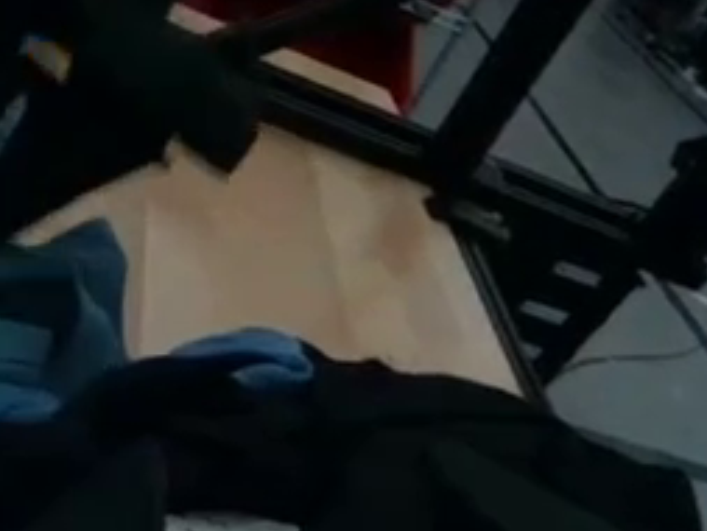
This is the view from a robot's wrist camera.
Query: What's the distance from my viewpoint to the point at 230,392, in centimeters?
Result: 25.6 centimeters.
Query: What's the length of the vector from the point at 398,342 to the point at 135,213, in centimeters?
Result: Best guess: 17.2 centimeters.
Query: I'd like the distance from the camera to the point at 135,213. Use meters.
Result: Somewhere near 0.512 meters.
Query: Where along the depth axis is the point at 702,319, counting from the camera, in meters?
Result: The point at 702,319 sits about 3.179 meters away.
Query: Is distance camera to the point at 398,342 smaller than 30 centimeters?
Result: No
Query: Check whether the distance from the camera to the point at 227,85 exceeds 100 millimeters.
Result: Yes
